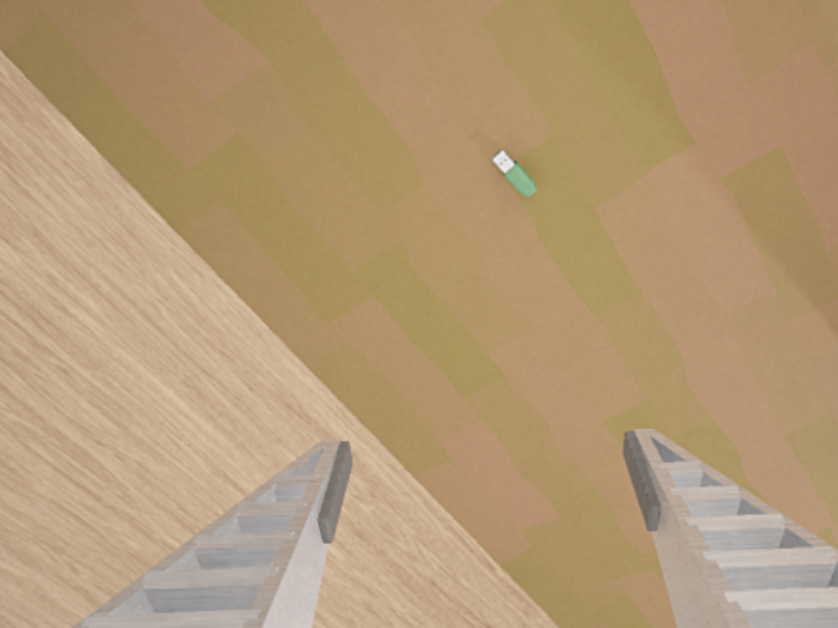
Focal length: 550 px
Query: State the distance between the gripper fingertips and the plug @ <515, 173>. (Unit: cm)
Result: Approximately 25 cm
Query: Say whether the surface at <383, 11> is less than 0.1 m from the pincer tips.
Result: Nope
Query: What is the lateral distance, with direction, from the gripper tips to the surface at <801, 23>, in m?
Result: Right by 0.19 m
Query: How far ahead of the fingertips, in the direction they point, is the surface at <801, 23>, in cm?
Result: Approximately 26 cm
